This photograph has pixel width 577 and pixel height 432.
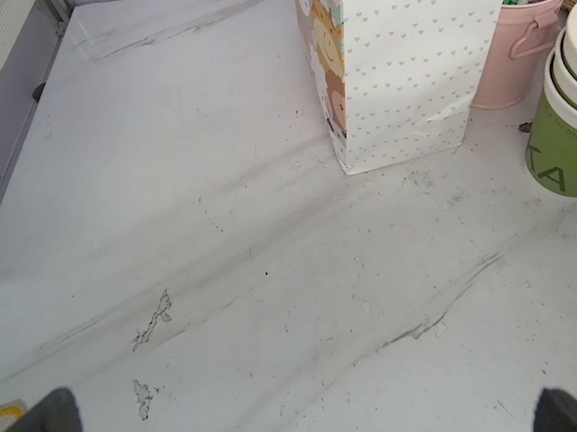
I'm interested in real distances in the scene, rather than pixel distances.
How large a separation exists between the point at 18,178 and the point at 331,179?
1.056 feet

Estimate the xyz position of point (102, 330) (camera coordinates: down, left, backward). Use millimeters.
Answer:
(84, 149, -388)

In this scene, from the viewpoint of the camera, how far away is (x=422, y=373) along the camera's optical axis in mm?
333

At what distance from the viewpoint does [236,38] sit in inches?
20.78

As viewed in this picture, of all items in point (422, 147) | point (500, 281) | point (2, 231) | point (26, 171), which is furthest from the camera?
point (26, 171)

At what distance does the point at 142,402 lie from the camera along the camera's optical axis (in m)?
0.357

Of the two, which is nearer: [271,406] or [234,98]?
[271,406]

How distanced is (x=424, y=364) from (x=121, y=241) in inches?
10.82

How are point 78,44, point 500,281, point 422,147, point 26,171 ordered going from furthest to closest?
1. point 78,44
2. point 26,171
3. point 422,147
4. point 500,281

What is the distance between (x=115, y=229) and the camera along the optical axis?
0.431 meters

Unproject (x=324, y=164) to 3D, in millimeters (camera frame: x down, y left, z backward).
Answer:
(-47, -35, -427)

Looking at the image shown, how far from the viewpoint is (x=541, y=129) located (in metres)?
0.332

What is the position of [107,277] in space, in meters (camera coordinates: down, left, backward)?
(0.047, 0.156, -0.410)

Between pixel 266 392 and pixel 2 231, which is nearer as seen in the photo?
pixel 266 392

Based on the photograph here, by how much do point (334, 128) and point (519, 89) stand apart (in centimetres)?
18.3

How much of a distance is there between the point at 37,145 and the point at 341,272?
1.154ft

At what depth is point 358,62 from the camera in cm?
30.6

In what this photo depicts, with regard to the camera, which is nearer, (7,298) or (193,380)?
(193,380)

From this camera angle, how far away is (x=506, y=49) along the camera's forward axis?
0.364 m

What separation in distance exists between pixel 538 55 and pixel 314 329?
0.962 feet

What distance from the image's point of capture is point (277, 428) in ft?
1.096

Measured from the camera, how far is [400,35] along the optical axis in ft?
0.962

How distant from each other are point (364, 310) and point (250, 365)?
0.308 feet
